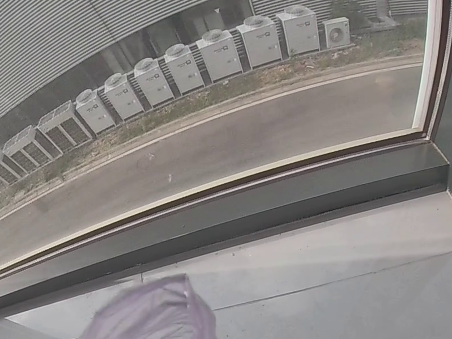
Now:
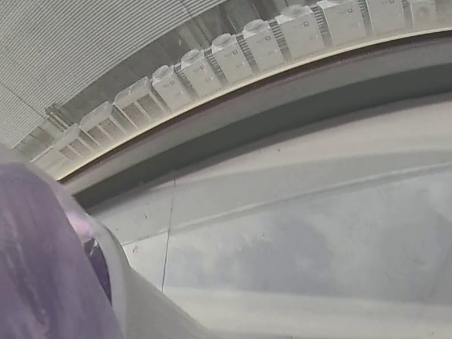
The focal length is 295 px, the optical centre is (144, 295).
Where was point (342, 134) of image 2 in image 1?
[285, 241]
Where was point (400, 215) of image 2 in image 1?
[330, 319]
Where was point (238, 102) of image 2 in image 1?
[197, 208]
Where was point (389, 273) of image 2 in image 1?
out of view
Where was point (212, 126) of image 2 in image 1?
[175, 231]
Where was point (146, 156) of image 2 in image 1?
[114, 253]
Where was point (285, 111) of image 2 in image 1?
[239, 223]
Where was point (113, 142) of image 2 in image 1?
[78, 233]
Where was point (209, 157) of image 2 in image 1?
[171, 254]
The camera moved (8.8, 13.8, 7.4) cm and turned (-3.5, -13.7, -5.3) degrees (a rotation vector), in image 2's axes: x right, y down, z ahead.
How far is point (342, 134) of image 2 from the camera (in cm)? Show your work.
Match in image 1: (285, 241)
Lens distortion: too large to triangulate
Depth by eye ≈ 34.5 cm
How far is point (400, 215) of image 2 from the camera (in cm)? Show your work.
Match in image 1: (330, 319)
Lens distortion: too large to triangulate
Depth by eye ≈ 26.6 cm
